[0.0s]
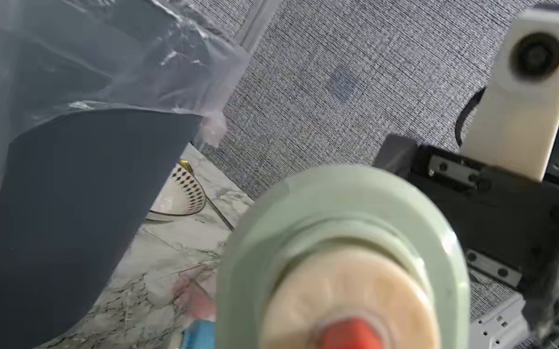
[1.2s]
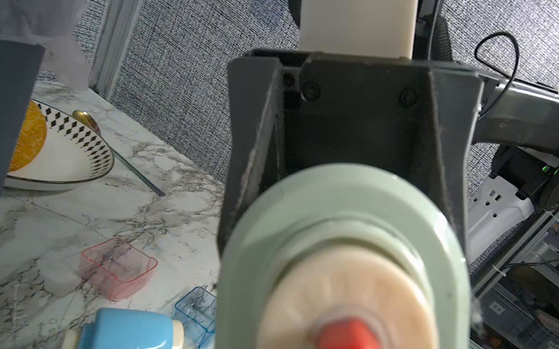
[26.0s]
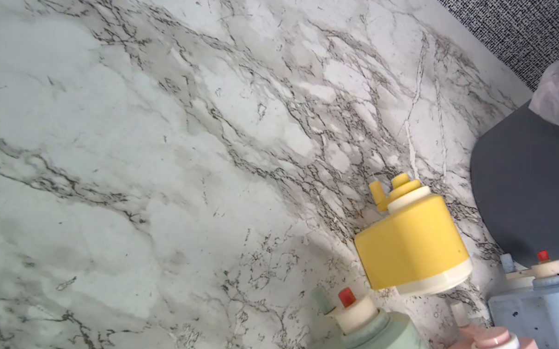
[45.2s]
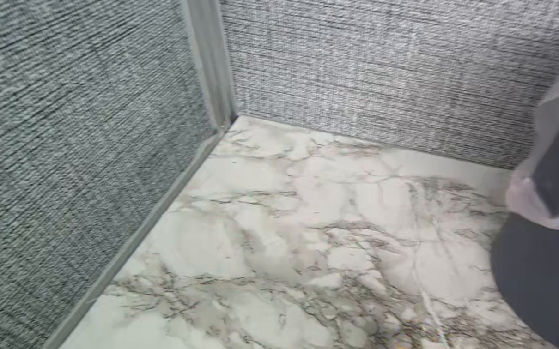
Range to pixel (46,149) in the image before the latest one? 8.7 inches
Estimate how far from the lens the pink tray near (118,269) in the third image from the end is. 15.1 inches
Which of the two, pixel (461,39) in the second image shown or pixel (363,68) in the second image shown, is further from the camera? pixel (461,39) in the second image shown
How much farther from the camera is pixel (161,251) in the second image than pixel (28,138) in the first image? 11.0 inches
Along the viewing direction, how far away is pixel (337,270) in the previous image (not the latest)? 9.8 inches
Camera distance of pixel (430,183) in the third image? 12.5 inches
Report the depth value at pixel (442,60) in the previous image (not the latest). 15.9 inches
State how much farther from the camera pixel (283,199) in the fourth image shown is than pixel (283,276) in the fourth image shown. 3.4 inches
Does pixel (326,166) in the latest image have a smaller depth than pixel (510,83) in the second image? nope
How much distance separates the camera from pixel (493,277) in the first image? 6.4 inches
